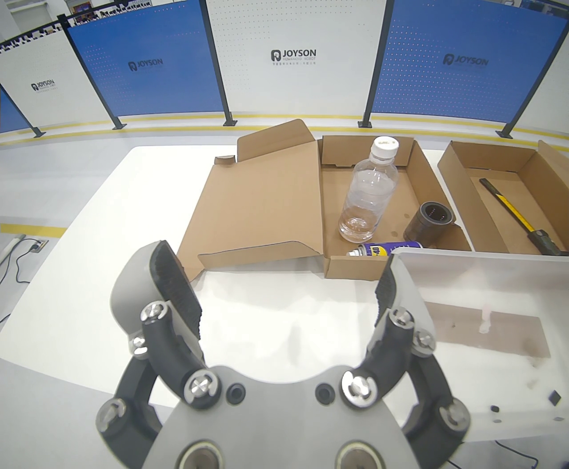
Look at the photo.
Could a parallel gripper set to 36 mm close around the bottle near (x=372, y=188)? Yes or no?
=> no
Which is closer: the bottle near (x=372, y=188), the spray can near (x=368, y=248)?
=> bottle
